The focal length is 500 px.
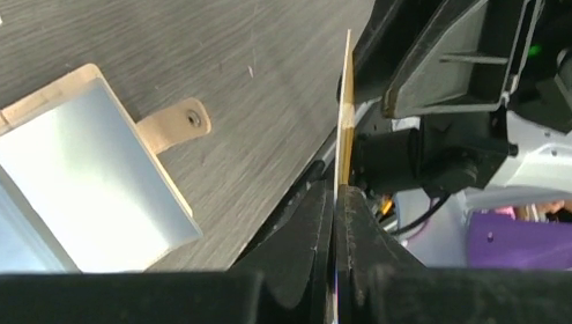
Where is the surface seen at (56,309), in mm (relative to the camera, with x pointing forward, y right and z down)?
(35, -15, 10)

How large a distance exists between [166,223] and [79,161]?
0.213 feet

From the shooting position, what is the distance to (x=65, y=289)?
0.117ft

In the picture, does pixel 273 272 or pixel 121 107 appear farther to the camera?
pixel 121 107

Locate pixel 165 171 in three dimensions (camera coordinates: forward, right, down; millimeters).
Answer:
(288, -66, 5)

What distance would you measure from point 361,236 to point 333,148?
38.7cm

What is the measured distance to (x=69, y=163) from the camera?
25.2cm

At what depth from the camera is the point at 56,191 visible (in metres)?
0.243

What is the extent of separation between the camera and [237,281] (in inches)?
1.40

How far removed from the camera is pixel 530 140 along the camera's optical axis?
406 millimetres

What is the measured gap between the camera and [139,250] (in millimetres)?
277

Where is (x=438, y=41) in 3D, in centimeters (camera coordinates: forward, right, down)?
(18.7, 6.0, -4.7)

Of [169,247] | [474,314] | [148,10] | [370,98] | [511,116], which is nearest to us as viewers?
[474,314]

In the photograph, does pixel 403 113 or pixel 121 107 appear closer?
pixel 403 113

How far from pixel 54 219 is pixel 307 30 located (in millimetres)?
313

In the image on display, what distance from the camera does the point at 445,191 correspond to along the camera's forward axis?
43.9 centimetres

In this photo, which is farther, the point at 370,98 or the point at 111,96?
the point at 111,96

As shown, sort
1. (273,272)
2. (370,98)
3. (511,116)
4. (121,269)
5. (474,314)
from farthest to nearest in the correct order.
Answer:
(511,116)
(121,269)
(370,98)
(273,272)
(474,314)

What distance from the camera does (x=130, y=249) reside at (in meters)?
0.272

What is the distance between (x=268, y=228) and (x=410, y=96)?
0.716 ft

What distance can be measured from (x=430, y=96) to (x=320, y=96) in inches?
11.11

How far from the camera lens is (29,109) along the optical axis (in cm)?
24.7
